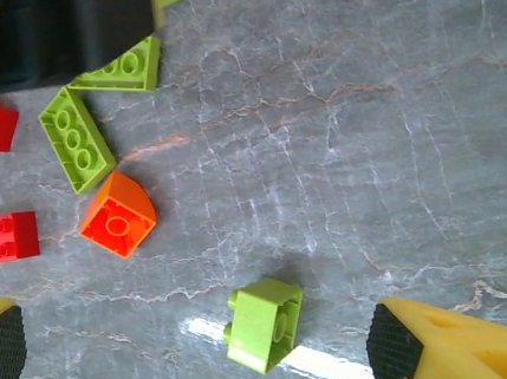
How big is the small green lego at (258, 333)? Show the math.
Real size ≈ 4.1 cm
Edge pixels: (252, 368), (270, 278)
Apparent size = √((270 − 252)² + (368 − 278)²) = 92 px
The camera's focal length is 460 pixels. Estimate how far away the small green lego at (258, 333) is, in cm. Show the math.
Depth = focal length × real size / apparent size = 460 × 4.1 / 92 = 20.5 cm
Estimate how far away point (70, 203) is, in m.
0.308
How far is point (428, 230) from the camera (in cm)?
19.0
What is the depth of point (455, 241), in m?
0.184
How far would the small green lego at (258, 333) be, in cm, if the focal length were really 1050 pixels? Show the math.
Depth = focal length × real size / apparent size = 1050 × 4.1 / 92 = 46.8 cm
